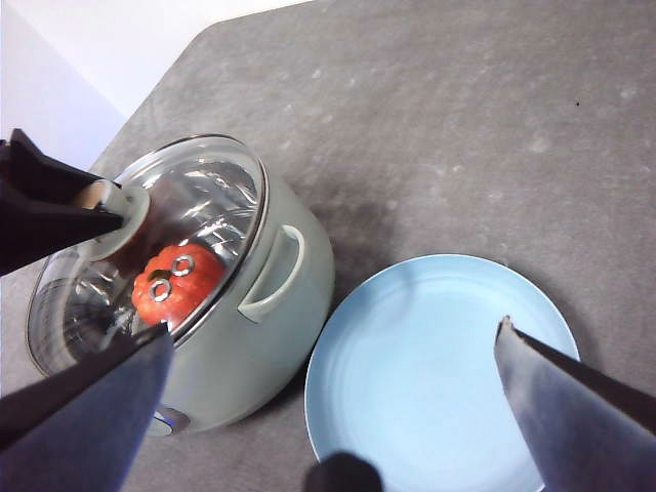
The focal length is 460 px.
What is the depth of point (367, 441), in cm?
35.1
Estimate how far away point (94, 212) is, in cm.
32.4
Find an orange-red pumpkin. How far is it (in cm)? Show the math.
Position in the image: (176, 284)
Endpoints: (140, 317), (208, 249)
Size in the image = √((208 - 140)² + (317 - 249)²) = 96 px
Real size ≈ 8.2 cm
Depth = focal length · real size / size in the image = 460 · 8.2 / 96 = 39.3 cm
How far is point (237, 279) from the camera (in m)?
0.315
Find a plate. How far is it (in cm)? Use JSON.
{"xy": [441, 380], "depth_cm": 35.0}
